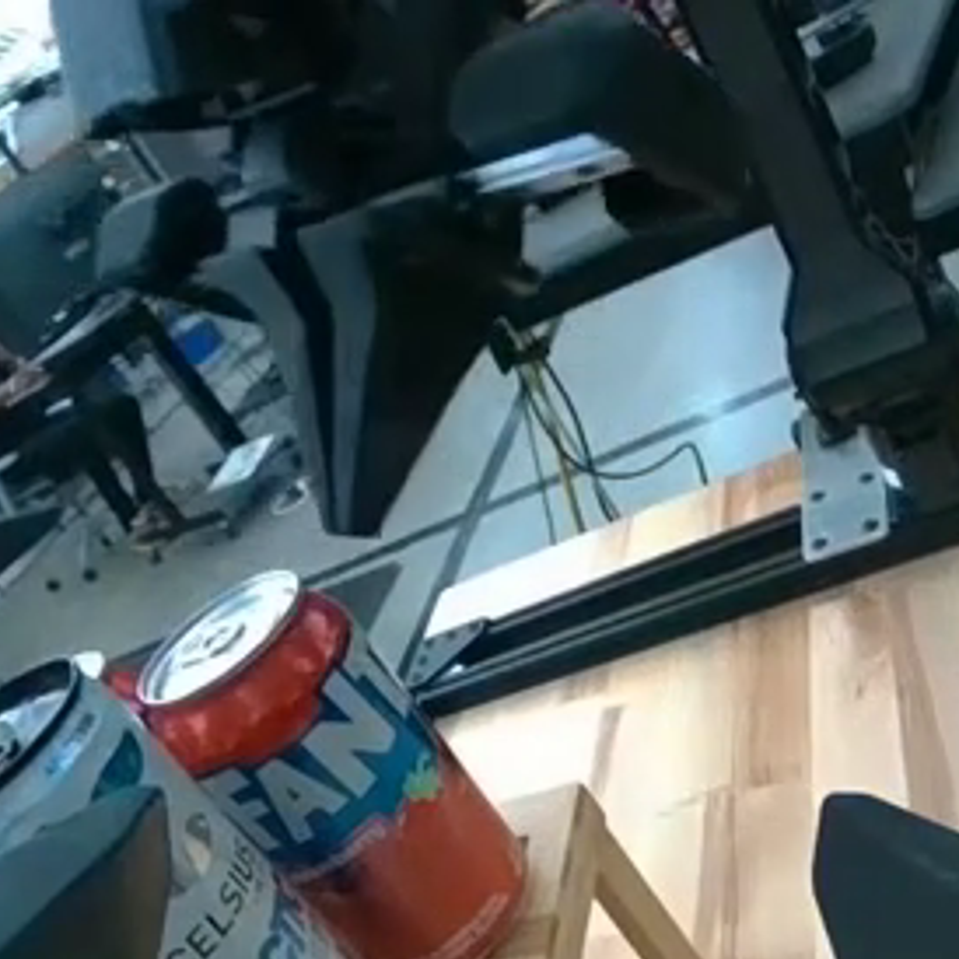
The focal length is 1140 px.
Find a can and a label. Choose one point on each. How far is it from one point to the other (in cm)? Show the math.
Can: pixel (278, 705), depth ≈ 28.7 cm
Label: pixel (316, 799), depth ≈ 29.8 cm
Gap across the image ≈ 2.7 cm
Depth gap = 29.8 - 28.7 = 1.1 cm
Distance = √(gap across the image² + depth gap²) = √(2.7² + 1.1²) = 2.9 cm
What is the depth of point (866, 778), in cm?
53.3
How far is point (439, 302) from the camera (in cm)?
28.5
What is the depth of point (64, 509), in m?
4.98
